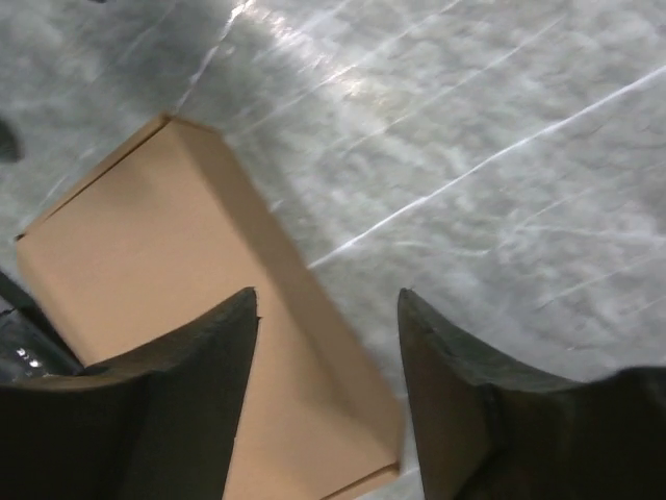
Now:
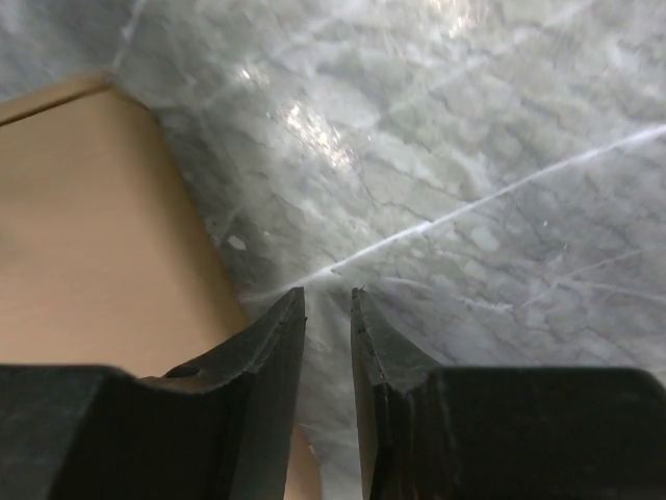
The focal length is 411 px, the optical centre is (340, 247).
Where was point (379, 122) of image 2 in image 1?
[386, 131]
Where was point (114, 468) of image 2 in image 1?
on the gripper
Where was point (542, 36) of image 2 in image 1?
[485, 74]
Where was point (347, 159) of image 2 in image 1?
[363, 158]
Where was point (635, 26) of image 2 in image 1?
[535, 68]
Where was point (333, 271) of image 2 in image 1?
[357, 242]
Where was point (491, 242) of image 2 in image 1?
[468, 206]
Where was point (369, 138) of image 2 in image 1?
[380, 142]
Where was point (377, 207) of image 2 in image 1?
[387, 190]
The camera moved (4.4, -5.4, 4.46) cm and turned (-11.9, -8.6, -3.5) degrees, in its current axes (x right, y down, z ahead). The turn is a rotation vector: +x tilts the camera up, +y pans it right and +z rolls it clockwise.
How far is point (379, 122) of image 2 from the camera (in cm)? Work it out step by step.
Same point in image 1: (386, 131)
Lens distortion: small
Corrected for the turn = (386, 131) rotated by (11.9, 8.6, 3.5) degrees = (468, 31)
Parallax in y = 31 - 122 = -91 px
Pixels from centre = 31 - 247 = -216 px
Depth = (focal length * move down - pixels from centre * move ahead) / parallax = (411 * (-5.4) - (-216) * 4.46) / (-91) = (-2219.4 - (-963.36)) / (-91) = -1256.04 / (-91) = 13.8 cm
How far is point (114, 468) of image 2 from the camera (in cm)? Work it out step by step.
Same point in image 1: it moves with the camera, so can't triangulate
Estimated depth ≈ 3.8 cm
